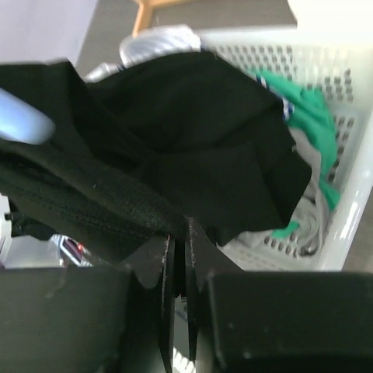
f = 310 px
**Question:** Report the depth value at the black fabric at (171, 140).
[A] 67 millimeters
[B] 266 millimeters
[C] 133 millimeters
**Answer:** [B]

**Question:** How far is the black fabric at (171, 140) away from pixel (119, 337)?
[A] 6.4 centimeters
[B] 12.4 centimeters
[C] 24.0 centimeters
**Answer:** [C]

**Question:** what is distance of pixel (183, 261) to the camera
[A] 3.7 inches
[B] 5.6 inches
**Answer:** [A]

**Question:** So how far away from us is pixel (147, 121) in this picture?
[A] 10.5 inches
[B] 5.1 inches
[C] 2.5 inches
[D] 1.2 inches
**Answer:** [A]

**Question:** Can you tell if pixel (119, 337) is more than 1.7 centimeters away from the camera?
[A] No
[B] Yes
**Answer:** [B]

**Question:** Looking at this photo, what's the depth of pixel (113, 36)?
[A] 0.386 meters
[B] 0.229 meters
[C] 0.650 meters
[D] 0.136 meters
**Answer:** [C]

